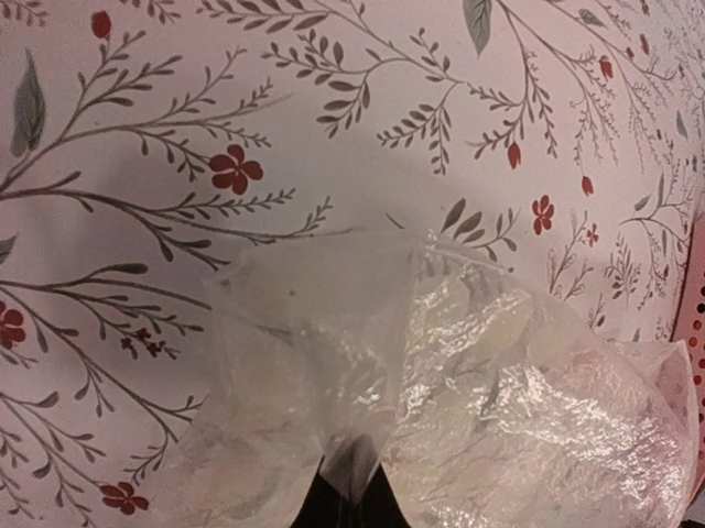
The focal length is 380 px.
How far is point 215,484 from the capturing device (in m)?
0.113

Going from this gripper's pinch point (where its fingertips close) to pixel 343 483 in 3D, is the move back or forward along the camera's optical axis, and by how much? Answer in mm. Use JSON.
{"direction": "back", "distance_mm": 24}

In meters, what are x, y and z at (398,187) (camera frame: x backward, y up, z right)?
(-0.123, 0.024, 0.016)

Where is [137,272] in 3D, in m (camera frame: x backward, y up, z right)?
(-0.097, -0.004, -0.061)

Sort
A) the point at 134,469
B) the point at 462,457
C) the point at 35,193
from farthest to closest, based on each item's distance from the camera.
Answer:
the point at 462,457, the point at 134,469, the point at 35,193

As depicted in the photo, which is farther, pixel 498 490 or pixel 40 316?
pixel 498 490

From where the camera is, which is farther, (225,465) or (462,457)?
(462,457)

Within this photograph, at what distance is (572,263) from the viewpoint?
164 millimetres

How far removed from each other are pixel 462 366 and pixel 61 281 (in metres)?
0.143

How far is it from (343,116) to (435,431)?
0.403 ft

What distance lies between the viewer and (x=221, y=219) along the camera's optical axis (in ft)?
0.341

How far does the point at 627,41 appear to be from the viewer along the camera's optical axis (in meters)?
0.164

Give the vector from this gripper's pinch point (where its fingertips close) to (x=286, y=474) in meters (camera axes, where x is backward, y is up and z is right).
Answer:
(-0.025, -0.026, -0.023)

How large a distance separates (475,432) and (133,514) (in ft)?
0.483

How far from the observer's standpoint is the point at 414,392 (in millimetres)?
129

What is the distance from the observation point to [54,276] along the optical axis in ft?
0.287

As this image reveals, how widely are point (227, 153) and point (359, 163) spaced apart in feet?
0.135

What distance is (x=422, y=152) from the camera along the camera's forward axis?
0.405 feet

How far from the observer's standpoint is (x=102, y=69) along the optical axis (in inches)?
3.26

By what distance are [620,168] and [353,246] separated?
170 mm

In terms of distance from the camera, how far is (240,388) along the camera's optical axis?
112mm

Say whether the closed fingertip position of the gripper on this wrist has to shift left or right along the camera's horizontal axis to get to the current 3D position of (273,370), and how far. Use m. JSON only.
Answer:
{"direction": "left", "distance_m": 0.024}

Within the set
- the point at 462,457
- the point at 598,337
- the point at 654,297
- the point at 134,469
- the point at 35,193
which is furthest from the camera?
the point at 654,297

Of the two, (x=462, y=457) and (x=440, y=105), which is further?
(x=462, y=457)

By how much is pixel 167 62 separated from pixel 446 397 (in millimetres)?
151

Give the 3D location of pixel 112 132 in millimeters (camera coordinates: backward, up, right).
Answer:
(-88, 36, -67)

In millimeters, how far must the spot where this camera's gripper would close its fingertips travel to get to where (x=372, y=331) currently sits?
39
